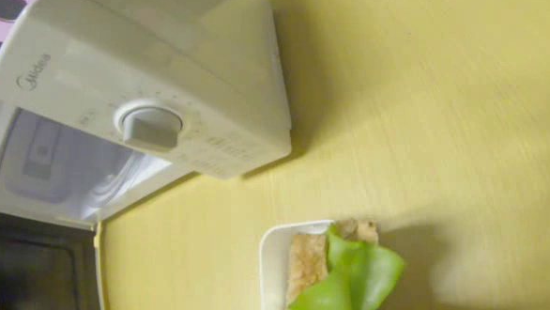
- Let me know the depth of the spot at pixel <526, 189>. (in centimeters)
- 16.3 centimeters
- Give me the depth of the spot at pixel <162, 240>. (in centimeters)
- 34.8 centimeters
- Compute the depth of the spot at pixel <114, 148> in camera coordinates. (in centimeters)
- 42.0 centimeters
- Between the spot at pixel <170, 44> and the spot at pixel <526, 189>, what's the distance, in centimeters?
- 26.6 centimeters
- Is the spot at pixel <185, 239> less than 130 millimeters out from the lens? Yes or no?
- no
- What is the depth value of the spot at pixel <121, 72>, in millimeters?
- 148 millimeters
